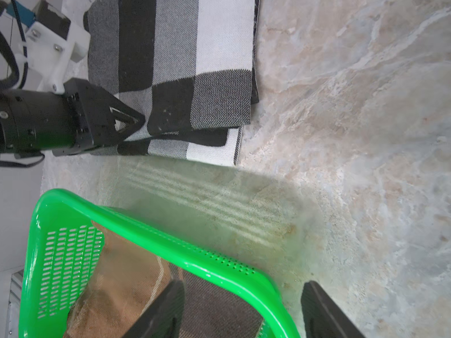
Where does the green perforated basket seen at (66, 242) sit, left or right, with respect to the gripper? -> Left
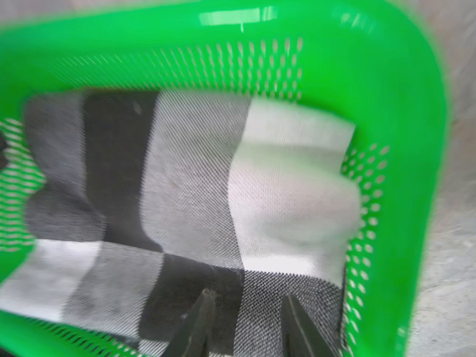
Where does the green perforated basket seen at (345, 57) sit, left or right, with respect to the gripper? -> Right
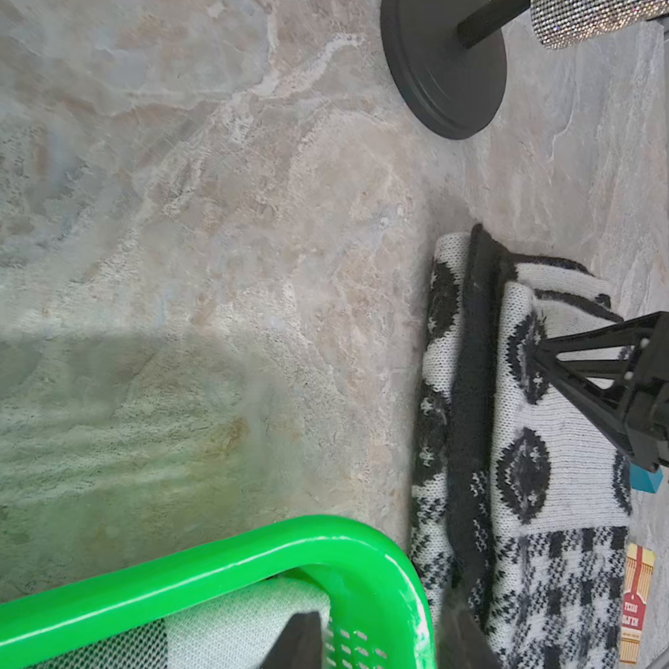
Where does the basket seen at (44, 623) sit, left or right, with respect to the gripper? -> Left
